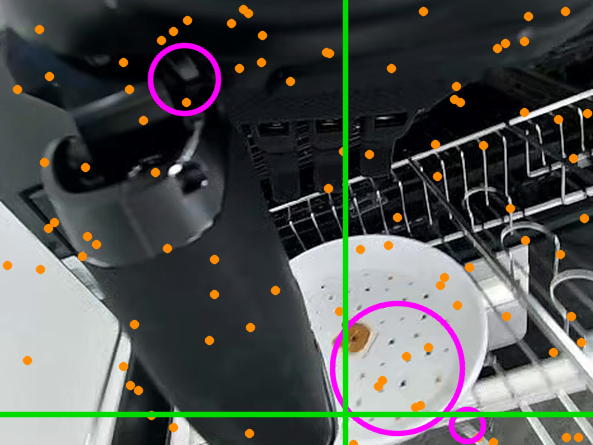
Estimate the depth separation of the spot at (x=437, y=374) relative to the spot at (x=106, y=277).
approximately 23.6 centimetres
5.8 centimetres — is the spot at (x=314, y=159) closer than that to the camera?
no
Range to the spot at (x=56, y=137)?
approximately 24.8 centimetres
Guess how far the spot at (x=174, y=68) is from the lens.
approximately 5.1 centimetres
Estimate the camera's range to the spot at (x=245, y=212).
approximately 6.4 centimetres
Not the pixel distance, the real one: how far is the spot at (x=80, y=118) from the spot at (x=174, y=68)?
approximately 1.5 centimetres
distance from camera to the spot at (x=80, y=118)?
approximately 5.1 centimetres
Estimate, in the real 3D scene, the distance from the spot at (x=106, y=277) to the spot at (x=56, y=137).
approximately 23.8 centimetres
